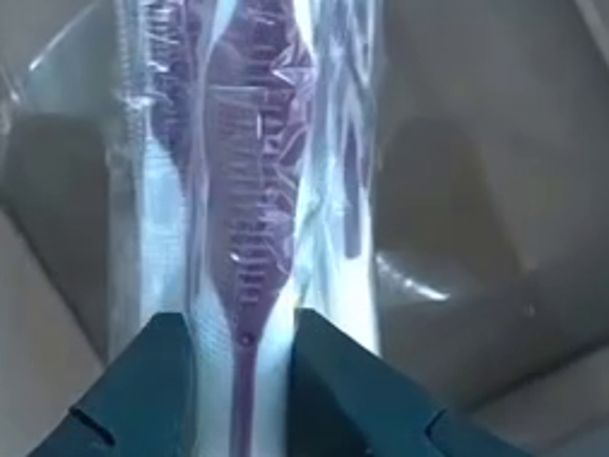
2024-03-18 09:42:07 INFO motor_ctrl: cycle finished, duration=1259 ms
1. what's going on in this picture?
two dark teal gripper fingers are closing around a purple and white ridged item in clear plastic wrapping, with a greyish-brown surface behind it.
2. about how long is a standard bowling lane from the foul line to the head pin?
it's about 60 feet, or roughly 18 metres.
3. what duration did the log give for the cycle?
1259 ms
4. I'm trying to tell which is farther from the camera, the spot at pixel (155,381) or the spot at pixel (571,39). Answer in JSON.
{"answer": "spot at pixel (571,39)"}
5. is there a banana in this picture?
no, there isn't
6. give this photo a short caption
gripper holding plastic-wrapped purple and white item
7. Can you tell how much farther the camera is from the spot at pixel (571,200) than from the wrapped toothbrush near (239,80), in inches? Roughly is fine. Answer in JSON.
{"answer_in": 3}
